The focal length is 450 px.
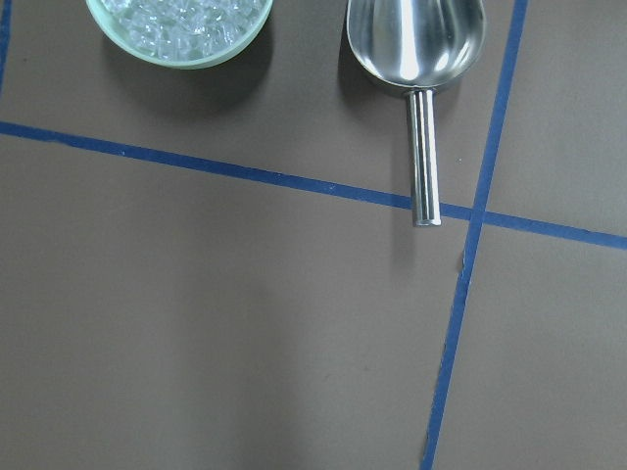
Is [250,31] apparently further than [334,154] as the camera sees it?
No

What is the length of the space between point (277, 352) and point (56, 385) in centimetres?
18.5

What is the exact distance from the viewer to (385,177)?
0.362m

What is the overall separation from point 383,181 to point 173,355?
221 mm

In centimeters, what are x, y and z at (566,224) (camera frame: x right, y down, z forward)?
(20.1, -0.7, 36.0)

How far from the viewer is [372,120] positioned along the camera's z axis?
0.361 metres

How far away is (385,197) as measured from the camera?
1.189ft

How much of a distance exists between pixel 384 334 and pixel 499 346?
3.64 inches

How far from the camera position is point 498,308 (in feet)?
1.193

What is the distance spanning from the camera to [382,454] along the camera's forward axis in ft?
1.211

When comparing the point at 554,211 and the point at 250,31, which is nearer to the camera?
the point at 250,31

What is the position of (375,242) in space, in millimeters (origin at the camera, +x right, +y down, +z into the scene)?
(49, 7, 364)

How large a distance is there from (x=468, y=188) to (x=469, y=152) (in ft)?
0.094

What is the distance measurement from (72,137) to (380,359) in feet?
1.009

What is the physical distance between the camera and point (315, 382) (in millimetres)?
368

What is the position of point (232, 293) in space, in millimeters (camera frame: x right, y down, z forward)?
(-67, 48, 367)

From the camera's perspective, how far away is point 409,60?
1.097ft

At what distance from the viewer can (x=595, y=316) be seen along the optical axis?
1.189 ft

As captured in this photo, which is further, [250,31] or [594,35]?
[594,35]

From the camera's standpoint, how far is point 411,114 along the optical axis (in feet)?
1.035

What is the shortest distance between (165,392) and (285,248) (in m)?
0.154
